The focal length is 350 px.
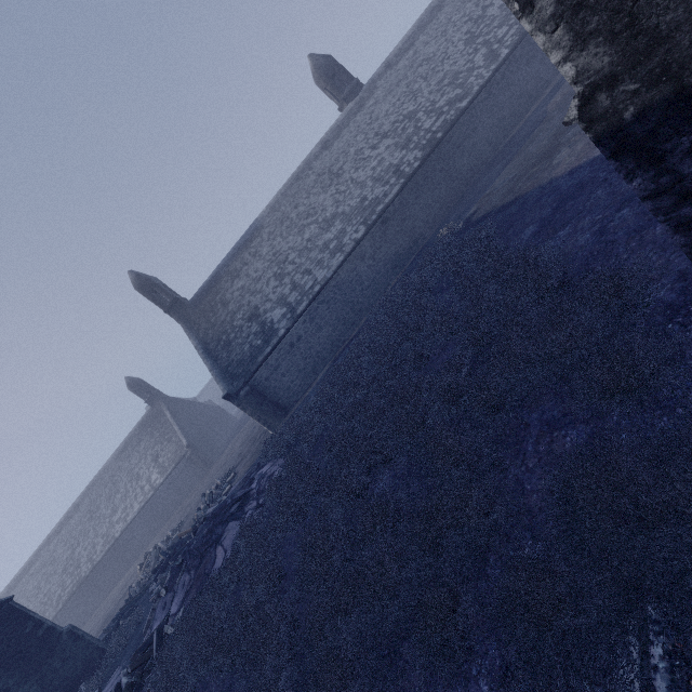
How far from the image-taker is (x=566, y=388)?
4055 millimetres

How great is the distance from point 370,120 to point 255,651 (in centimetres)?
2585

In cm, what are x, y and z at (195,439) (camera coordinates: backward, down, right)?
(-3559, 962, -1552)

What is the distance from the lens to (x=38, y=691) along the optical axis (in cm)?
1309

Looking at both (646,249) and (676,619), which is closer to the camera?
(676,619)

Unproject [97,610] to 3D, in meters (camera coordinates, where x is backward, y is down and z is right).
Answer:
(-33.34, 25.48, -23.91)

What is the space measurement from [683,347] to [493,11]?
88.7 feet

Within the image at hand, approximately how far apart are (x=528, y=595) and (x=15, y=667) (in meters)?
20.2

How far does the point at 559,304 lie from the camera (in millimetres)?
4816

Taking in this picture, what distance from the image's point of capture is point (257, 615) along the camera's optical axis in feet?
19.6

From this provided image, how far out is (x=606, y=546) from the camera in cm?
247

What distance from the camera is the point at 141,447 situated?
37.5 m

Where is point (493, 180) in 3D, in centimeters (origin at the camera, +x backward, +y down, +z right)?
(-1507, -723, 643)

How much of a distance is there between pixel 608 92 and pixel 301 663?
7.26 meters

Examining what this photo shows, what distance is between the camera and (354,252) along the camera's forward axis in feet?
61.2

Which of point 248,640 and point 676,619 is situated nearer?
point 676,619

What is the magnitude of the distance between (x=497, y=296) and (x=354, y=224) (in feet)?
45.9

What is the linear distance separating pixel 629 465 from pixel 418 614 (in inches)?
96.5

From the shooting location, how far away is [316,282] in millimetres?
18656

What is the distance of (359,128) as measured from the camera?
22.6 meters

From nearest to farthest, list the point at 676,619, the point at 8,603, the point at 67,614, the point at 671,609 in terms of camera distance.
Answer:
the point at 671,609, the point at 676,619, the point at 8,603, the point at 67,614

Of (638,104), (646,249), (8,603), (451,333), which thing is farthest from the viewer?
(8,603)
